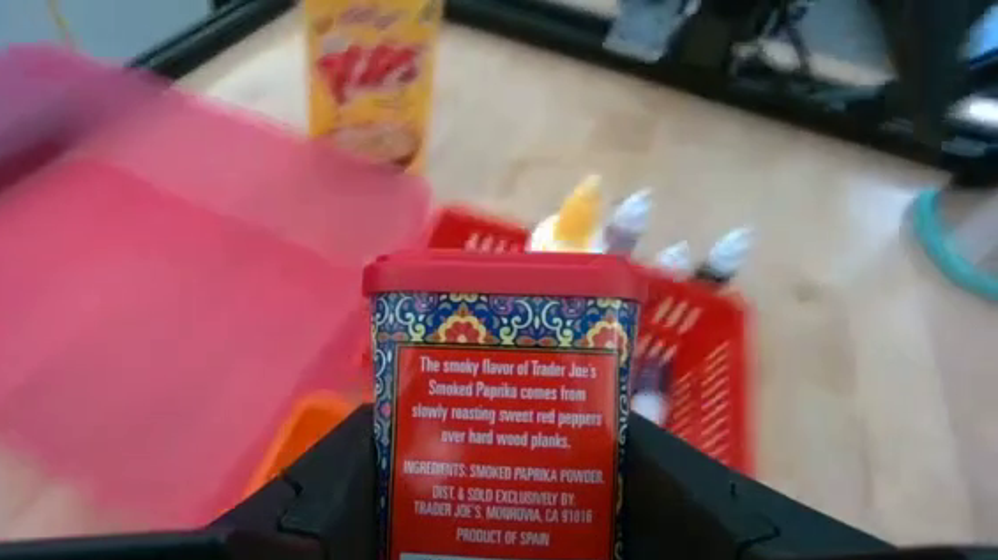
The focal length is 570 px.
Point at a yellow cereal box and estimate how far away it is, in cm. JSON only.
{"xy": [371, 73], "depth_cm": 32.0}
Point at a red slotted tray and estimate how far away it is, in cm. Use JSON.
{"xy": [698, 354], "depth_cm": 27.3}
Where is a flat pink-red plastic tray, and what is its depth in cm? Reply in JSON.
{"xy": [96, 301], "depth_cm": 28.5}
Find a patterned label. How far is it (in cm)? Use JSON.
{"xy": [504, 442], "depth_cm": 8.4}
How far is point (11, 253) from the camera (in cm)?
29.7
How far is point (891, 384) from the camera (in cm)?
31.3
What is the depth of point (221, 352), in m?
0.275
